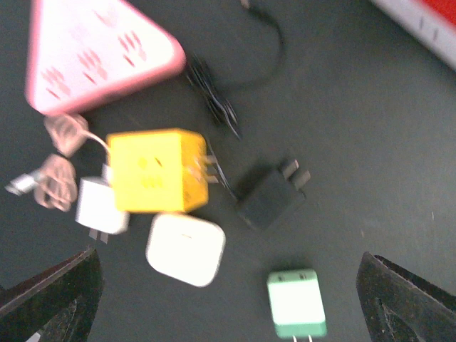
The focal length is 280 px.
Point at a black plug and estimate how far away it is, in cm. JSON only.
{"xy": [279, 189], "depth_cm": 21.9}
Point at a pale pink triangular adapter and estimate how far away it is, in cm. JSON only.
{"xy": [95, 51], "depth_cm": 24.2}
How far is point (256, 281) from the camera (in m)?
0.254
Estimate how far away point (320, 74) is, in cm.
23.3
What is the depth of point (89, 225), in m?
0.261
